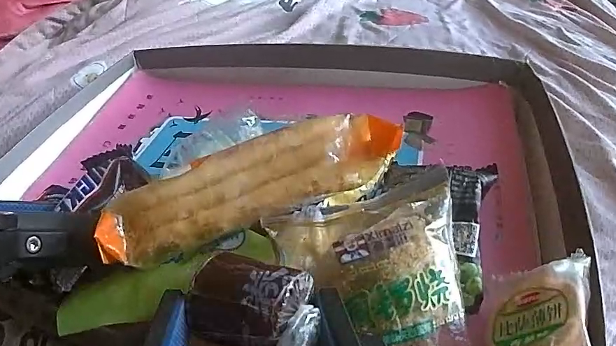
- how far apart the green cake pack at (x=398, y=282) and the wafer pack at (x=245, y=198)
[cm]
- About 5.1 cm.
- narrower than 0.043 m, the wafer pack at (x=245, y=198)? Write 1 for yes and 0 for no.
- 1
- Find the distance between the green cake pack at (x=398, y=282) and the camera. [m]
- About 0.115 m.
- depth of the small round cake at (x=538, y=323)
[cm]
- About 10.1 cm.
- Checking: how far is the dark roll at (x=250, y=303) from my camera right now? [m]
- About 0.108 m.
